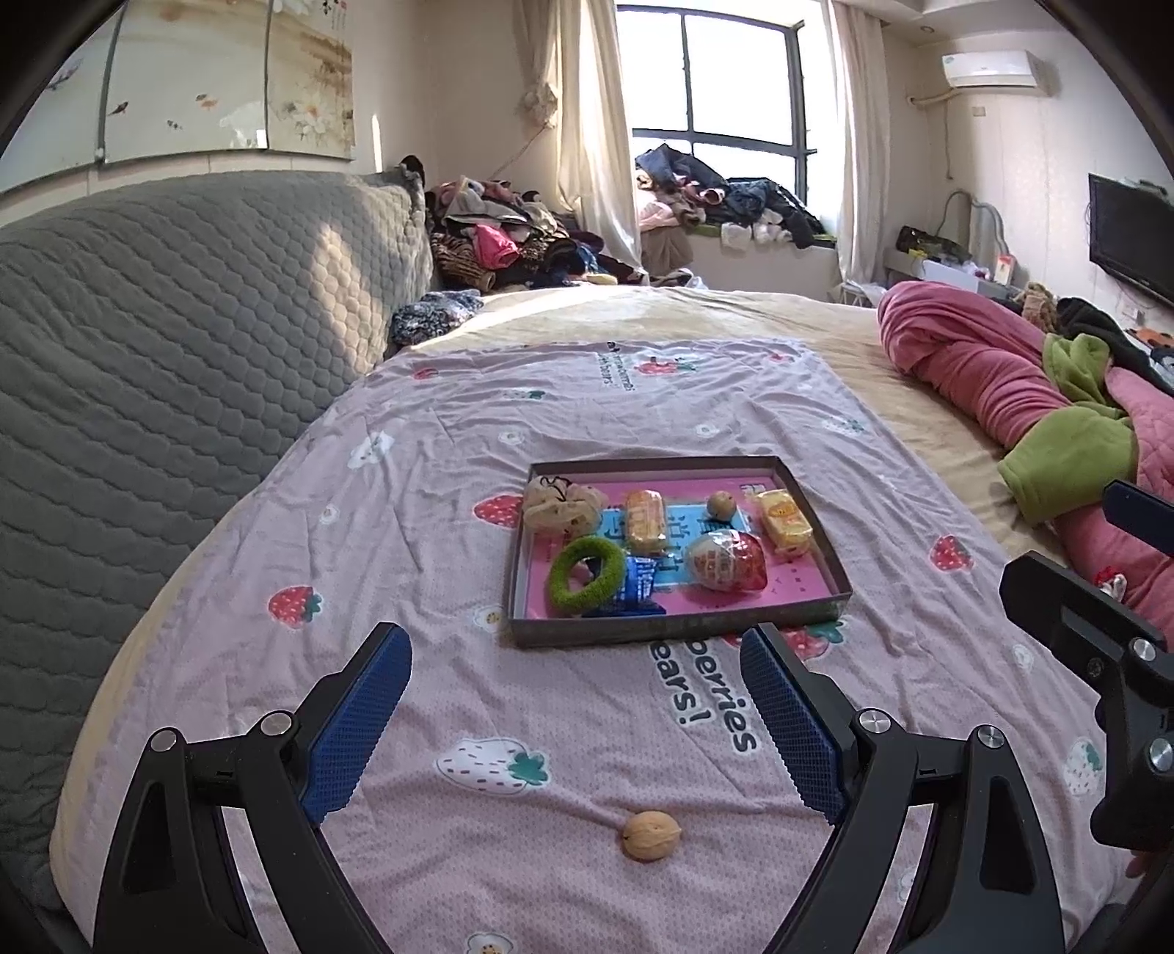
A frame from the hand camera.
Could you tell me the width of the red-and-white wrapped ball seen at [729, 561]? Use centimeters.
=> Roughly 7.1 cm
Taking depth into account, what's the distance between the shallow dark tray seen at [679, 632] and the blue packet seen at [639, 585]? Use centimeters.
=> Roughly 5.3 cm
